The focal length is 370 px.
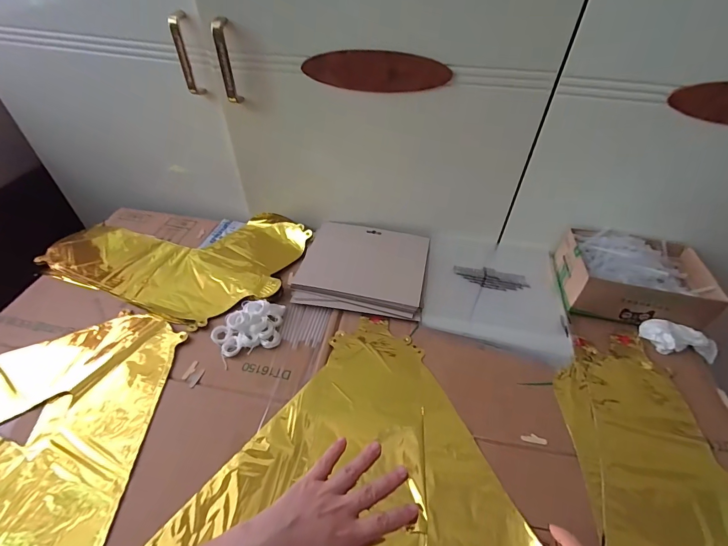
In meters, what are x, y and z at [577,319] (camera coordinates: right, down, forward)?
(0.314, 0.068, 0.538)

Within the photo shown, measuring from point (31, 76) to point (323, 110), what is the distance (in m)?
0.687

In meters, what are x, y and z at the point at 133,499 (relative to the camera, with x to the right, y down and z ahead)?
(-0.231, 0.228, 0.367)

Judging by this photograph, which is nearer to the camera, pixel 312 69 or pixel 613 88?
pixel 312 69

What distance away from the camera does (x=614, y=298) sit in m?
0.516

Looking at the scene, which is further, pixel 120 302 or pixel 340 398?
pixel 120 302

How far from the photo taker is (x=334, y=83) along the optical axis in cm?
51.1

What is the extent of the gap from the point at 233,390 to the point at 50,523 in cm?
19.8

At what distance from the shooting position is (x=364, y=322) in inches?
20.84

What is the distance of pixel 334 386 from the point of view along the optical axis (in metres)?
0.453

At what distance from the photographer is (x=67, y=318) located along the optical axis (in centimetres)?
52.6

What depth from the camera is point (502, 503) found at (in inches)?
14.50

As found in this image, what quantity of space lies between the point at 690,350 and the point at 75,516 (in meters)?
0.763

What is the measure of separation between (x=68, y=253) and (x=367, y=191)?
0.532m

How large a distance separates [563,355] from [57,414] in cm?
62.9

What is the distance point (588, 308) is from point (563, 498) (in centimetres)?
26.9

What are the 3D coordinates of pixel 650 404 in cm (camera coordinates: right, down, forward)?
(35.4, 16.2, 45.2)

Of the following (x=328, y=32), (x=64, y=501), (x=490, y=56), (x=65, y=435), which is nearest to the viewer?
(x=64, y=501)

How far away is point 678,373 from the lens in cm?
48.6

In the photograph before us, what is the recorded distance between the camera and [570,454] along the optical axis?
403 millimetres

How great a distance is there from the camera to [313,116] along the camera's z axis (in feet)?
2.000

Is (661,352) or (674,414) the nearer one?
(674,414)

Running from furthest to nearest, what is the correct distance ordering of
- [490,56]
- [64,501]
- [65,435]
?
1. [490,56]
2. [65,435]
3. [64,501]
